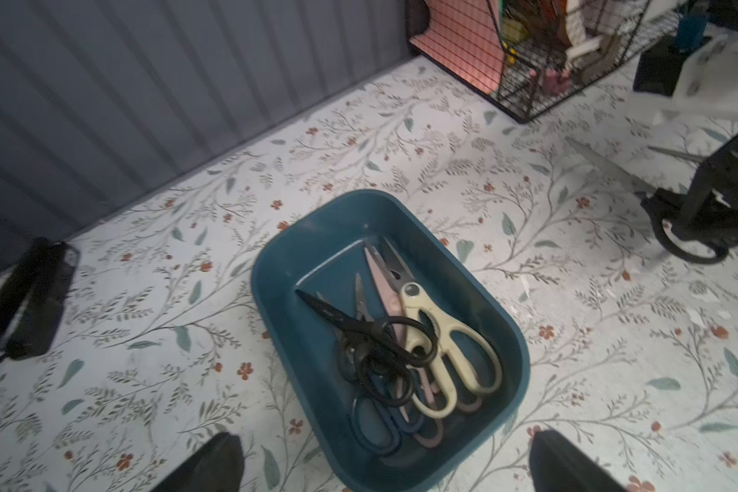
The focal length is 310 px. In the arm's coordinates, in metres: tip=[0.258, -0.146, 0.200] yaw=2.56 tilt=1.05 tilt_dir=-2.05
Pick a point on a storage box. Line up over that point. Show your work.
Storage box: pixel (277, 264)
Where the gripper would land: (419, 467)
Offset right in the image ~ -0.133 m
Offset up in the image ~ 0.168 m
Image right, in the arm's axes = (cos(yaw), sin(yaw)) = (cos(2.56), sin(2.56)) = (-0.836, 0.549)
Image up, in the arm's axes = (-sin(yaw), cos(yaw)) = (-0.549, -0.836)
Move = offset right * image right + offset up * image up = -0.133 * (-0.836, 0.549) + 0.168 * (-0.549, -0.836) = (0.019, -0.213) m
Target = tip + move = (0.258, -0.146) + (0.019, -0.213) = (0.277, -0.359) m
Length of the move = sqrt(0.019**2 + (-0.213)**2) = 0.214 m
Already lined up (within 0.02 m)? 0.214 >= 0.02, so no
